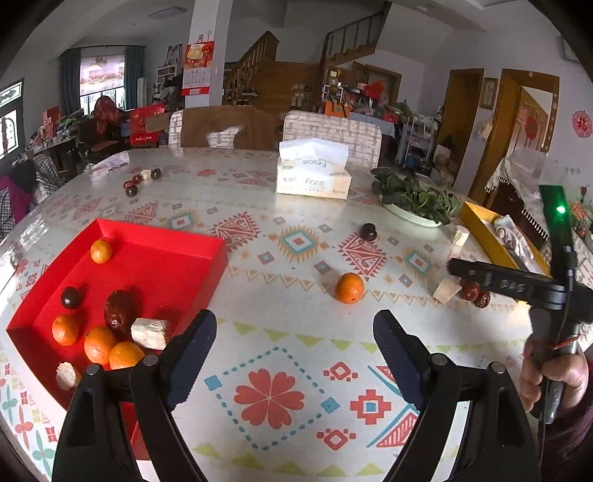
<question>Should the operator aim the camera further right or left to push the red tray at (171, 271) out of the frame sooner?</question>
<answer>Right.</answer>
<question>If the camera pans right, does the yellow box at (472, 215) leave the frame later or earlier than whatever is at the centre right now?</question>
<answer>Later.</answer>
